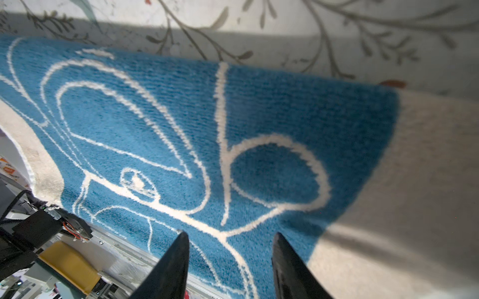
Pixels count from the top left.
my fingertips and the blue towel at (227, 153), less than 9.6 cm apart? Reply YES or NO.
YES
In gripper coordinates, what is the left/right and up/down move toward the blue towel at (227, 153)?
0.1 cm left, 4.6 cm up
